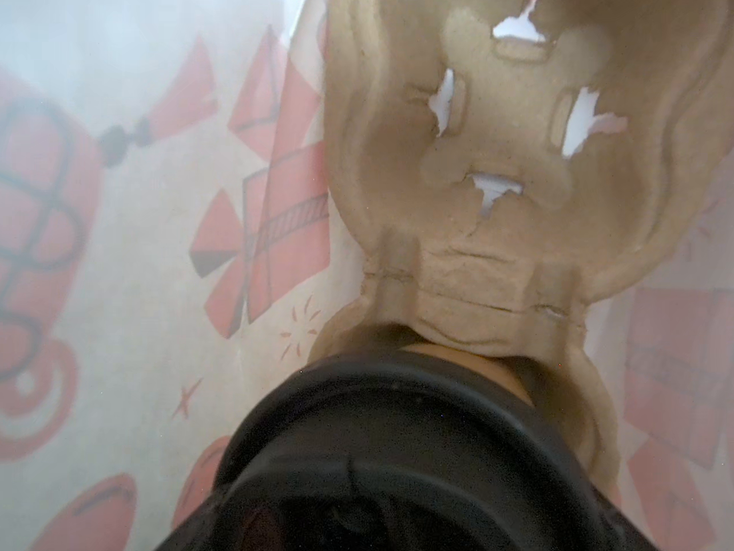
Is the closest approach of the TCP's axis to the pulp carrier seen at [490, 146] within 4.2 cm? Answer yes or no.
No

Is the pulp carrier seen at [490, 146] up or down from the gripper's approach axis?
up

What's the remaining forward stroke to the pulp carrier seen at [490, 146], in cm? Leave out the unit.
6.5

